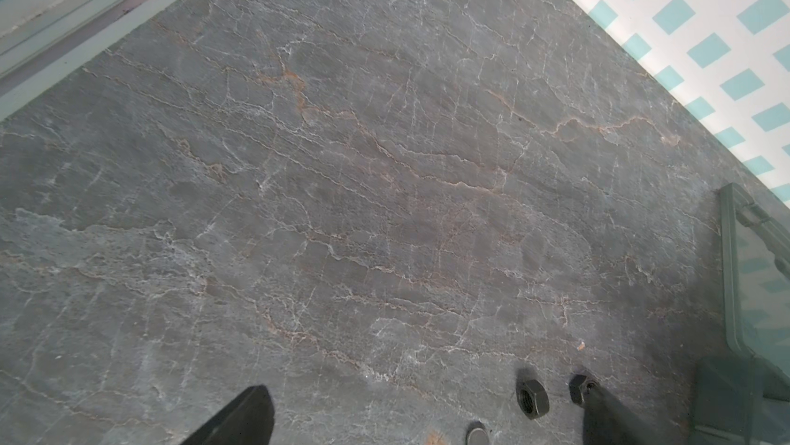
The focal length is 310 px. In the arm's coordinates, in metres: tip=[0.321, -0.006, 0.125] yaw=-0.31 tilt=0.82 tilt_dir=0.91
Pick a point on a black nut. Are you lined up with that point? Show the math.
Black nut: pixel (533, 397)
Spot straight below the gripper: (356, 366)
Error right in the picture ≈ 0.118 m
Error up in the picture ≈ -0.022 m
Picture right, in the arm's axes = (cos(yaw), sin(yaw)) = (cos(-0.31), sin(-0.31)) = (0.952, -0.305)
Picture up, in the arm's axes = (-sin(yaw), cos(yaw)) = (0.305, 0.952)
Move = error right * picture right + error up * picture up = 0.118 * (0.952, -0.305) + (-0.022) * (0.305, 0.952) = (0.106, -0.057) m
Target = tip + move = (0.321, -0.006) + (0.106, -0.057) = (0.427, -0.063) m
Distance to move = sqrt(0.106^2 + (-0.057)^2) = 0.120 m
Lined up (within 0.02 m)? 0.120 >= 0.02, so no
